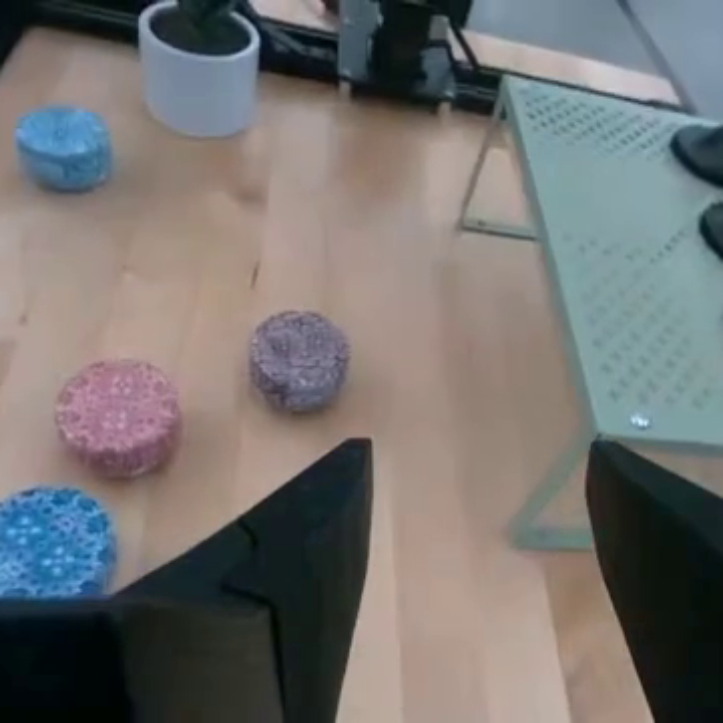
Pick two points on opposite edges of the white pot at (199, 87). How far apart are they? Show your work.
True size ≈ 9.1 cm
Opposite edges: (143, 69), (256, 69)
Size in the image = 256 − 143 = 113 px
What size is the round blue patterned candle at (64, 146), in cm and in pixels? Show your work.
True size ≈ 6.2 cm
Opposite edges: (64, 107), (64, 189)
Size in the image = 189 − 107 = 82 px
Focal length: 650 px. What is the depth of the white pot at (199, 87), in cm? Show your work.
Distance = focal length × true size ÷ size in the image = 650 × 9.1 ÷ 113 = 52.3 cm
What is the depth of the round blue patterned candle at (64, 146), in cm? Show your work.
Distance = focal length × true size ÷ size in the image = 650 × 6.2 ÷ 82 = 49.1 cm
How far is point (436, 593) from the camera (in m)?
0.374
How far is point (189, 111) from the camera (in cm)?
54.6
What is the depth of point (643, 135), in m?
0.490
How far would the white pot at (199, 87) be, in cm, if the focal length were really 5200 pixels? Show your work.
Distance = focal length × true size ÷ size in the image = 5200 × 9.1 ÷ 113 = 418.8 cm
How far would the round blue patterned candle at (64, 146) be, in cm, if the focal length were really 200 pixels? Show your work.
Distance = focal length × true size ÷ size in the image = 200 × 6.2 ÷ 82 = 15.1 cm
